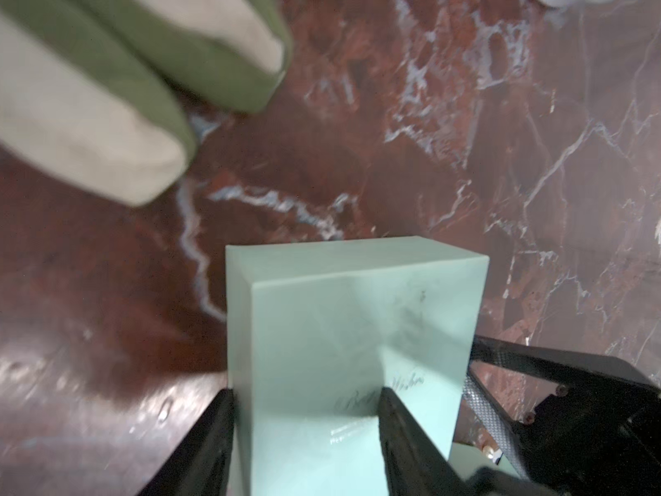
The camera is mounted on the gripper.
### how far away is the spot at (454, 174) from the spot at (61, 46)
Give it in cm.
15.0

### how far away is the spot at (171, 87) from the spot at (472, 44)
Give it in cm.
13.1

### how far away is the spot at (68, 147) from the spot at (283, 420)
Give it in cm.
8.4

### Let me know the depth of the spot at (454, 174). Give it in cm.
14.6

### From where the camera stands, is the spot at (61, 46) or the spot at (171, 87) closer?
spot at (61, 46)

### Compute the depth of the spot at (317, 28) in camera coordinates. Give it in cm.
9.4

### Depth reading at the spot at (472, 44) (cm)?
13.3

### Could you check if the spot at (283, 420) is closer to the camera than 4 cm? Return a boolean.
false

